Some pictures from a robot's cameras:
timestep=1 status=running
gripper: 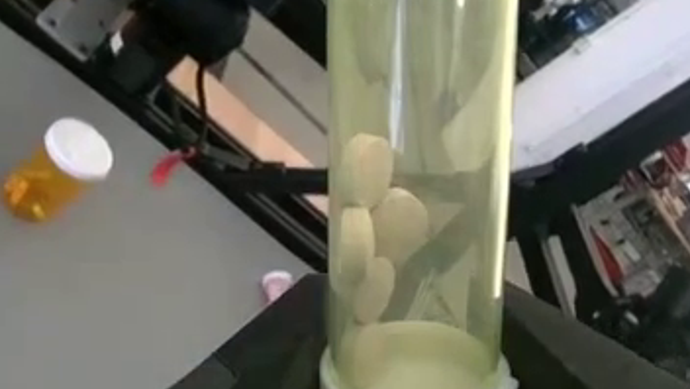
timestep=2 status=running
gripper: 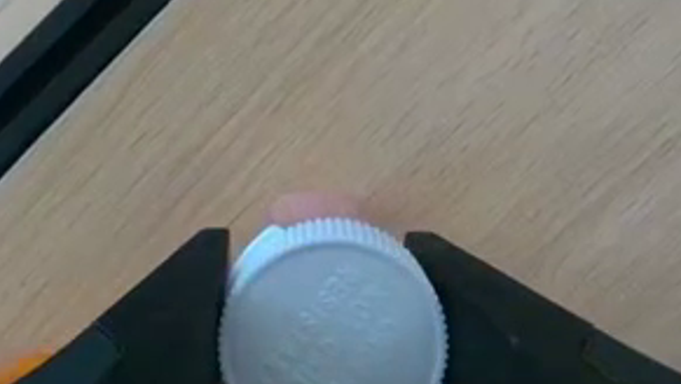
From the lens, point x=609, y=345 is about 7.6cm away.
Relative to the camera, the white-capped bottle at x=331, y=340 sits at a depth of 8.8cm.
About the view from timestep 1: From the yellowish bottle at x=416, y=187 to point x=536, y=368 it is 2.8cm.
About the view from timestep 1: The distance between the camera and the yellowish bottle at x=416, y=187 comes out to 7.6cm.
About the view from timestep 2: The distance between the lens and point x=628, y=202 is 14.8cm.
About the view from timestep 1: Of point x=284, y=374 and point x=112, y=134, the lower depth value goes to point x=284, y=374.
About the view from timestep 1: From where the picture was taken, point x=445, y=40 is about 7.2cm away.
